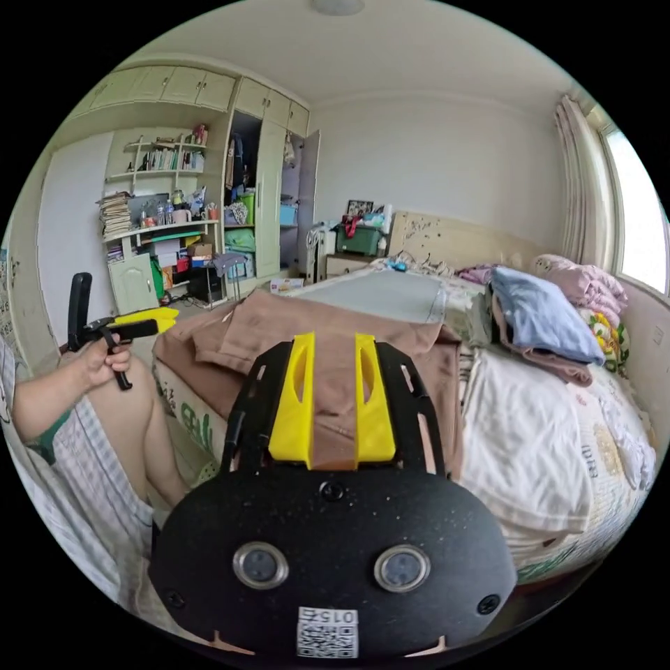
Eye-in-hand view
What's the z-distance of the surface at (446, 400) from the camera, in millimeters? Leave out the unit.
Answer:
313
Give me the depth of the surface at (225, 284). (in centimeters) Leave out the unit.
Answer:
228.4
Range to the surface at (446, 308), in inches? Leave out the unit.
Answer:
34.8
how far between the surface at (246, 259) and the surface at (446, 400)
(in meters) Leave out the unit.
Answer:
2.285
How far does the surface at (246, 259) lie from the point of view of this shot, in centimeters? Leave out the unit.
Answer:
199.4
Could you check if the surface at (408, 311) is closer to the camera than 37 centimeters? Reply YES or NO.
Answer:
NO
